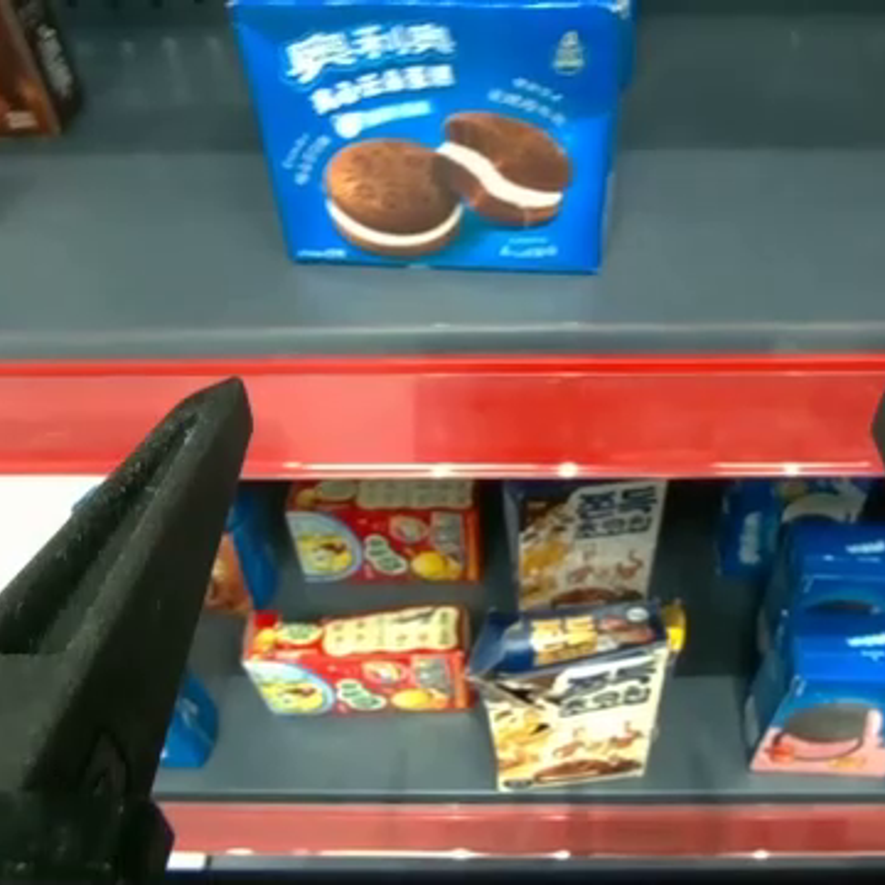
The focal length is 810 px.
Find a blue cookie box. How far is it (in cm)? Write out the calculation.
Pixel: (428, 129)
Opposite edges: (261, 136), (613, 136)
Span in pixels = 613 − 261 = 352 px
True span ≈ 10.9 cm
Depth = focal length × true span ÷ span in pixels = 810 × 10.9 ÷ 352 = 25.1 cm
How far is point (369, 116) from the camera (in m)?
0.244
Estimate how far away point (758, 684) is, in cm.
54.3
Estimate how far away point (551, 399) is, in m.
0.254
